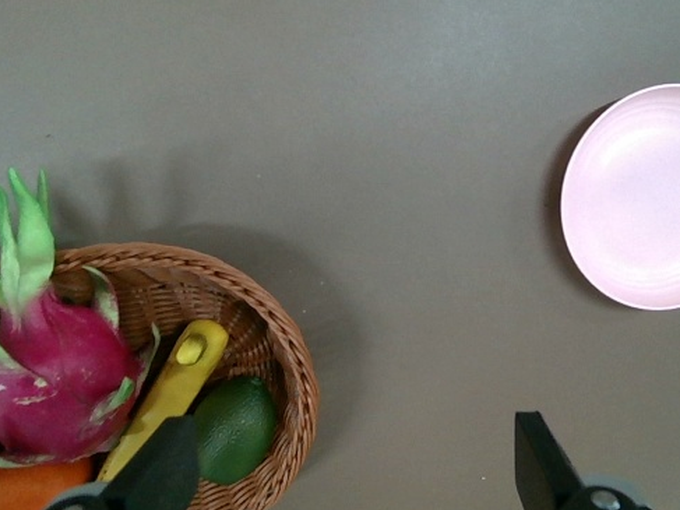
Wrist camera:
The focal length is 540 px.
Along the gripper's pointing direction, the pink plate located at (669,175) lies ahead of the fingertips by 32.3 centimetres.
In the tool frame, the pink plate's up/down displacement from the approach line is 6.8 centimetres up.
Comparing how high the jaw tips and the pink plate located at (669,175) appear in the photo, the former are lower.
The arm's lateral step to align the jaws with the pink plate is 26.1 centimetres right.
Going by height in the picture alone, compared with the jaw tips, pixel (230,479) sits lower.
